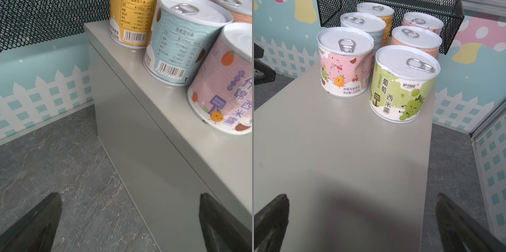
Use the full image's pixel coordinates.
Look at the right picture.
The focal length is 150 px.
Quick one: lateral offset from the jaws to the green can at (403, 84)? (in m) Just about 0.046 m right.
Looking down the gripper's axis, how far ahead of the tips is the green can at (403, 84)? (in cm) Estimated 9.2 cm.
